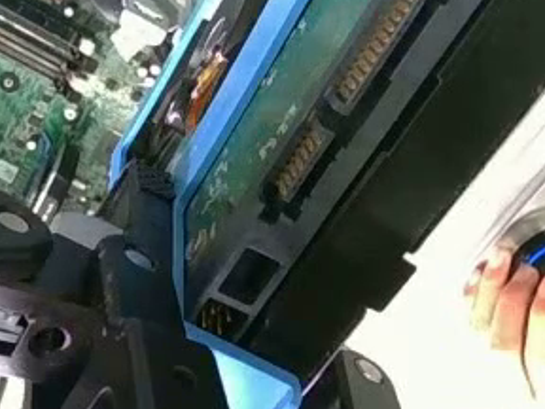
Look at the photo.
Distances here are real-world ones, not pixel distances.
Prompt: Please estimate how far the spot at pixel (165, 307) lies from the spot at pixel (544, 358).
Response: As the crow flies, the spot at pixel (165, 307) to the spot at pixel (544, 358) is 40.4 centimetres.

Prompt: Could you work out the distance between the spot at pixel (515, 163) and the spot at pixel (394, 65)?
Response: Measured in 3D, the distance from the spot at pixel (515, 163) to the spot at pixel (394, 65) is 40.1 centimetres.

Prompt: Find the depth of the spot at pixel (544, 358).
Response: From the look of it, the spot at pixel (544, 358) is 46.5 centimetres from the camera.

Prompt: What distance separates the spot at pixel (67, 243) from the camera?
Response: The distance from the camera to the spot at pixel (67, 243) comes out to 11.3 centimetres.

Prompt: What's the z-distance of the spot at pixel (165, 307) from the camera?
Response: From where the picture was taken, the spot at pixel (165, 307) is about 10.9 centimetres away.

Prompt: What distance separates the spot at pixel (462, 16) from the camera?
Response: The depth of the spot at pixel (462, 16) is 11.3 centimetres.

